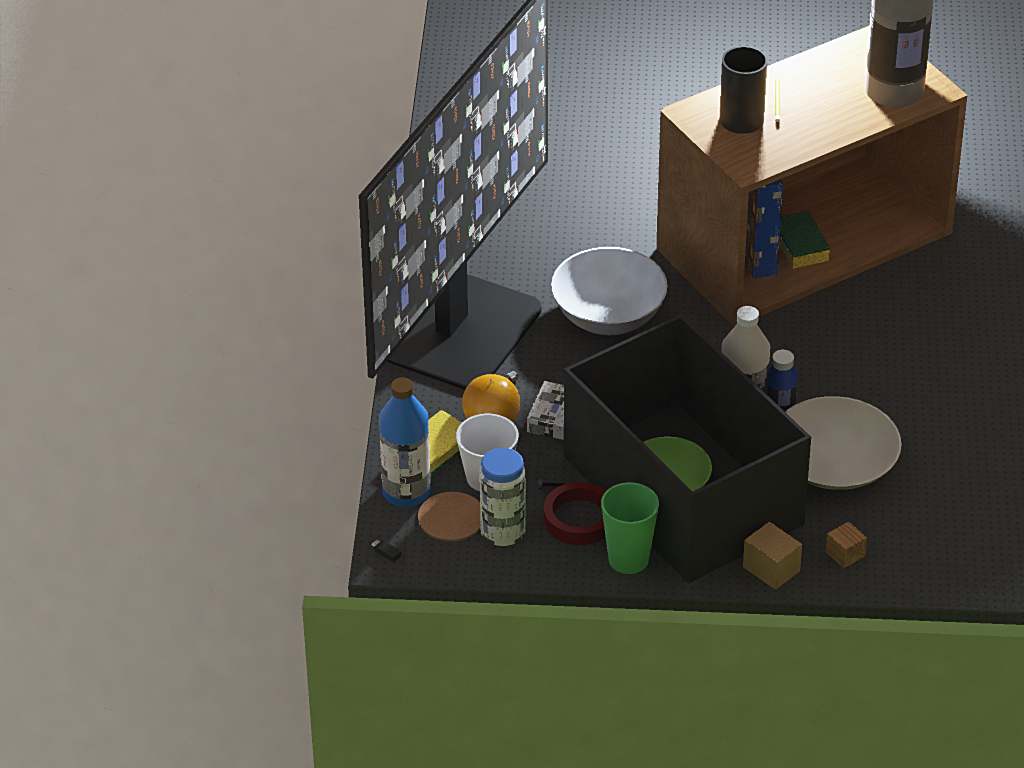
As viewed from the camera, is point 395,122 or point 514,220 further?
point 395,122

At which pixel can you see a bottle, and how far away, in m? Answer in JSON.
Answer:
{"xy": [782, 380], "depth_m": 4.646}

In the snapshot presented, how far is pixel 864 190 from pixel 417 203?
861mm

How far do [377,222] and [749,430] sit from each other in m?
0.604

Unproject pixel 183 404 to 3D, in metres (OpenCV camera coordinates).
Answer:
(-0.574, 0.036, 5.733)

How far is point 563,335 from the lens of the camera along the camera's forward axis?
15.888 ft

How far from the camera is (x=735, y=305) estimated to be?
482.3 cm

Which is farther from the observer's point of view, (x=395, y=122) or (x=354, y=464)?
(x=395, y=122)

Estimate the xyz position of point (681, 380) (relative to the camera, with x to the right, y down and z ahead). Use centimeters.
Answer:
(24.2, -0.5, 468.9)

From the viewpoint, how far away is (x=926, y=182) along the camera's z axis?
499.0 cm

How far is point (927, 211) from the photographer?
197.59 inches

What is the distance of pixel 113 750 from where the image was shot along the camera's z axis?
5.158 metres

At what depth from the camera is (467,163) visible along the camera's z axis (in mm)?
4646

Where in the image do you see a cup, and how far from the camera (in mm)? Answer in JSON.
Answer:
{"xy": [482, 441], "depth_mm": 4624}

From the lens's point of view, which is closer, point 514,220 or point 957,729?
point 957,729

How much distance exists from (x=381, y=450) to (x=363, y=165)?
1746 millimetres

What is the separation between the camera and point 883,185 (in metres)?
5.069

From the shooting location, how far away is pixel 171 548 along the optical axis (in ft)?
17.975

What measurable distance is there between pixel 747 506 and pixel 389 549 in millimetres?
496
